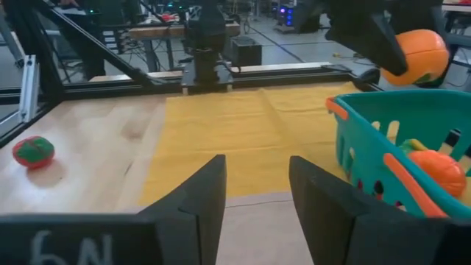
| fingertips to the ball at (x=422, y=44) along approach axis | 14.2 cm |
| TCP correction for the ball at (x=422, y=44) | right by 16.7 cm, then up by 5.3 cm |
